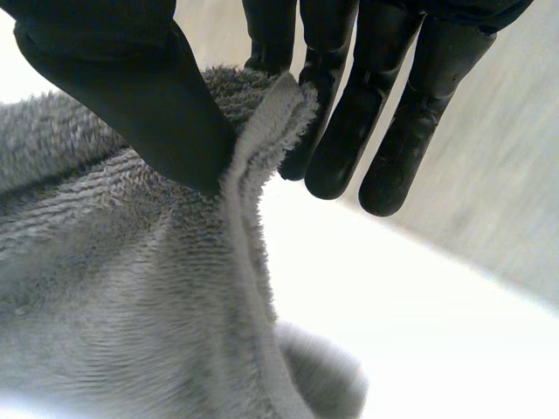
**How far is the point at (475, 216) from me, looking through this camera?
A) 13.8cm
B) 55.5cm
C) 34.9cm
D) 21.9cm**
B

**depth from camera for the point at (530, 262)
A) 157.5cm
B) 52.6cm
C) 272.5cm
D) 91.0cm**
B

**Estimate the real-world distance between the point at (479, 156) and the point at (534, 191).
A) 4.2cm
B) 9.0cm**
B

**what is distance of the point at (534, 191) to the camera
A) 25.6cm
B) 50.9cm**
B

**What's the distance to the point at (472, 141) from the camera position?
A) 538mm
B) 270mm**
A

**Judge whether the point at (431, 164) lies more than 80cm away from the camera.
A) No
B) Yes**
A

